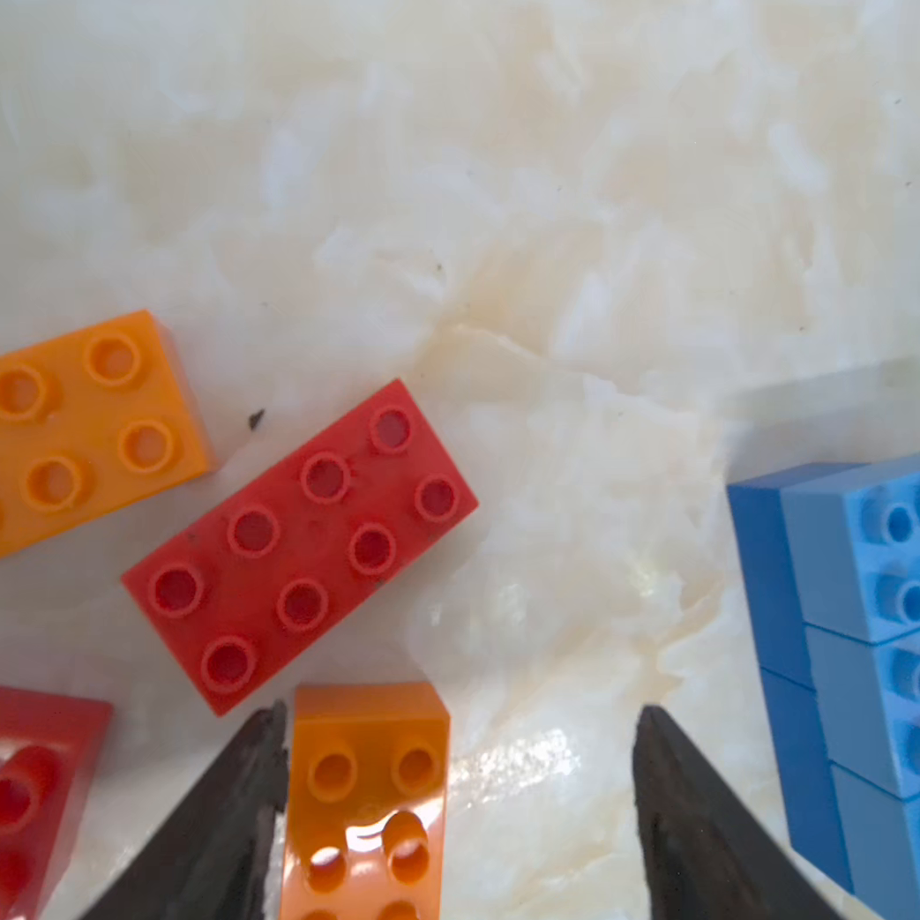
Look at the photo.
Laterally, the shorter orange brick seen at 35,443 lies away from the gripper tips by 7.6 cm to the left.
Laterally, the red brick seen at 301,547 lies away from the gripper tips by 3.2 cm to the left.
The vertical component of the red brick seen at 301,547's offset from the gripper axis, in the wrist image, is 1.2 cm up.
In the pointing direction, the distance still to close between the jaws and the shorter orange brick seen at 35,443 is 3.0 cm.
